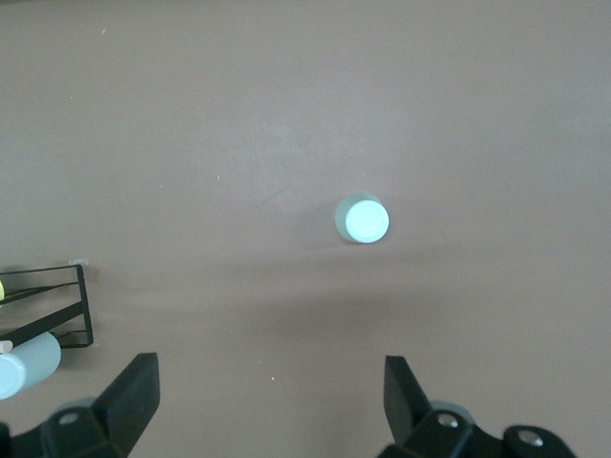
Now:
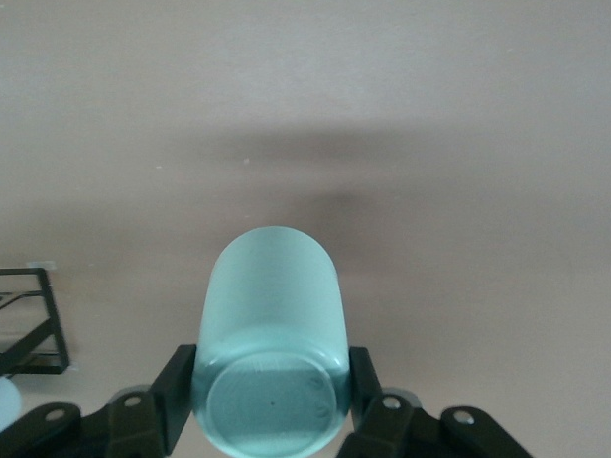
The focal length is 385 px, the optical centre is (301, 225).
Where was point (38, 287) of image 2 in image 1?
[75, 279]
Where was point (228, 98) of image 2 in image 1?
[205, 141]
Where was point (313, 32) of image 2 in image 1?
[255, 99]
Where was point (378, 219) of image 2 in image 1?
[307, 212]
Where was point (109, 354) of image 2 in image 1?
[123, 330]
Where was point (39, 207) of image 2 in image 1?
[81, 220]
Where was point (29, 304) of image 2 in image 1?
[67, 293]
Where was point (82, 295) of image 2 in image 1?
[106, 283]
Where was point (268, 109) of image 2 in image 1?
[230, 145]
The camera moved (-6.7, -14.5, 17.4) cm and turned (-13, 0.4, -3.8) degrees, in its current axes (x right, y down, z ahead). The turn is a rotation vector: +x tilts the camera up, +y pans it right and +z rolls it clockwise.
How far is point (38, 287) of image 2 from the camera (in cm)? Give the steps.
Match in image 1: (75, 279)
Lens distortion: small
Corrected for the turn = (75, 279) rotated by (13, -0.4, 3.8) degrees = (72, 176)
Disparity in y = 176 - 287 = -111 px
Pixels from centre = 176 - 225 = -49 px
Depth = (focal length · move down - pixels from centre · move ahead) / disparity = (385 · (-14.5) - (-49) · 17.4) / (-111) = (-5582.5 - (-852.6)) / (-111) = -4729.9 / (-111) = 42.6 cm
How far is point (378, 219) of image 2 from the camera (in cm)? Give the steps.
Match in image 1: (307, 212)
Lens distortion: small
Corrected for the turn = (307, 212) rotated by (13, -0.4, 3.8) degrees = (308, 123)
Disparity in y = 123 - 219 = -96 px
Pixels from centre = 123 - 225 = -102 px
Depth = (focal length · move down - pixels from centre · move ahead) / disparity = (385 · (-14.5) - (-102) · 17.4) / (-96) = (-5582.5 - (-1774.8)) / (-96) = -3807.7 / (-96) = 39.7 cm
